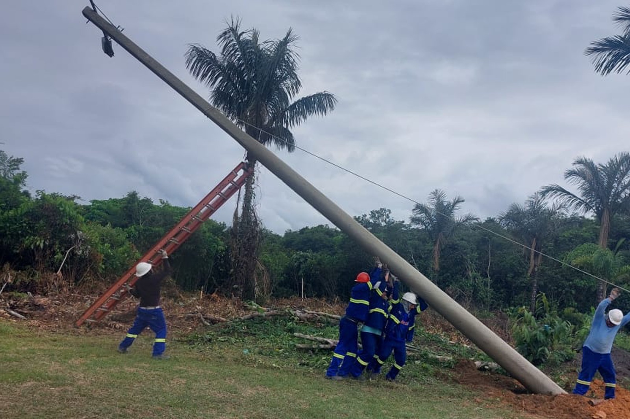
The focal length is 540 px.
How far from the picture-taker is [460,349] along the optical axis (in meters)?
13.4

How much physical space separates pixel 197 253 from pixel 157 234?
3127 mm

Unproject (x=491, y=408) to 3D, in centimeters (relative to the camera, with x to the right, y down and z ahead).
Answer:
(271, 307, 831)

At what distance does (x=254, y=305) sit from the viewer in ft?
52.3

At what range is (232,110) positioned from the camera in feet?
62.2

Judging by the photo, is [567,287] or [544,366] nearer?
[544,366]

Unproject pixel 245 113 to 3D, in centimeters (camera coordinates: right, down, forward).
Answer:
(-241, -333, 1859)

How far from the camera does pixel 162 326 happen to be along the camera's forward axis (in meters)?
9.75

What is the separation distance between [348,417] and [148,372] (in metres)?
3.35

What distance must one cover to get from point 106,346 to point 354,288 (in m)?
4.96

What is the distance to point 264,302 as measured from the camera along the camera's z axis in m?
19.2

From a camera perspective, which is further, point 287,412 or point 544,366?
point 544,366

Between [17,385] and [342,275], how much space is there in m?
20.9

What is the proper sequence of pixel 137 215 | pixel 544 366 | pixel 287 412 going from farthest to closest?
pixel 137 215, pixel 544 366, pixel 287 412

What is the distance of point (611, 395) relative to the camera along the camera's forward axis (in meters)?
9.15

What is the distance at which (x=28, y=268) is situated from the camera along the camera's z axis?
1641 cm

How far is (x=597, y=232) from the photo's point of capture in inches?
1155

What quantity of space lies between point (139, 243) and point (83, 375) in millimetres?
16281

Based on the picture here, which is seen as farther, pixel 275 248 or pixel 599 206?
pixel 275 248

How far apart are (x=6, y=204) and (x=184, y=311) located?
23.4 ft

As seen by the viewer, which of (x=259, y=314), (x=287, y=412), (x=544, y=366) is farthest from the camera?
(x=259, y=314)

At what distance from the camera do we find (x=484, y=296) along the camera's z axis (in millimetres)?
25781

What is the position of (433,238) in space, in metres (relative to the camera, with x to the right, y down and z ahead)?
(5.93, 1.47, 27.00)
